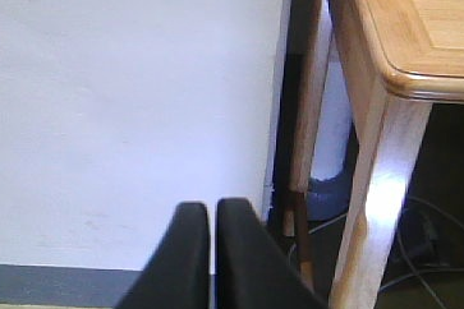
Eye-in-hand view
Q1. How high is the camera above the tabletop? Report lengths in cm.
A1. It's 27.6 cm up.

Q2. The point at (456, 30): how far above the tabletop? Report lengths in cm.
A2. Its height is 0.0 cm.

